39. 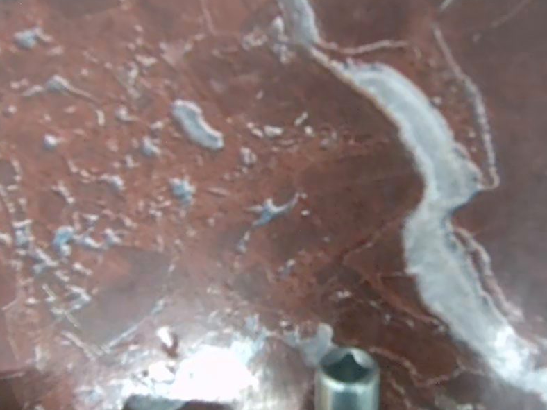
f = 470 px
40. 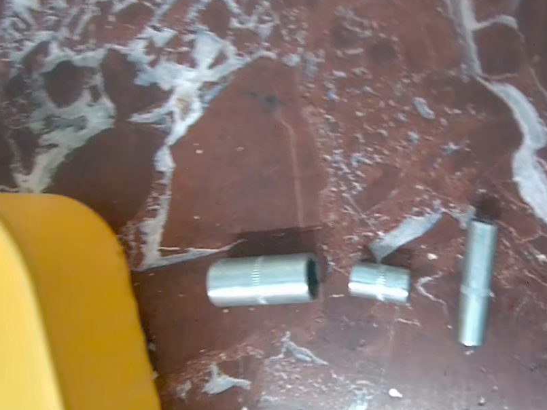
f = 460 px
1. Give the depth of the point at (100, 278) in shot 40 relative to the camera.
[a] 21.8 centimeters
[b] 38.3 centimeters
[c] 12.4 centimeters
[a] 21.8 centimeters
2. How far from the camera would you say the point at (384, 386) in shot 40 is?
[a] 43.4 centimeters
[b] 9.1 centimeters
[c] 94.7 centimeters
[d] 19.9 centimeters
[d] 19.9 centimeters
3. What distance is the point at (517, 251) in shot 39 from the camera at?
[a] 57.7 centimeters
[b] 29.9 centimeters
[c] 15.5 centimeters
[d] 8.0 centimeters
[d] 8.0 centimeters
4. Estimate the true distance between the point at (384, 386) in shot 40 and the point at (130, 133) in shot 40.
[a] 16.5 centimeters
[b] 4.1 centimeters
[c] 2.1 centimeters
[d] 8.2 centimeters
[a] 16.5 centimeters
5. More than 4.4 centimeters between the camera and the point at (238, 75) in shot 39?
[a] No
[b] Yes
[b] Yes
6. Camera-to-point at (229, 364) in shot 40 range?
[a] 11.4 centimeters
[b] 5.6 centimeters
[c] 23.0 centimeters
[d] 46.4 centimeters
[c] 23.0 centimeters
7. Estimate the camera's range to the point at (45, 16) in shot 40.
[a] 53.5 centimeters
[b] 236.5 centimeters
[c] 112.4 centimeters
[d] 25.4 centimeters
[d] 25.4 centimeters
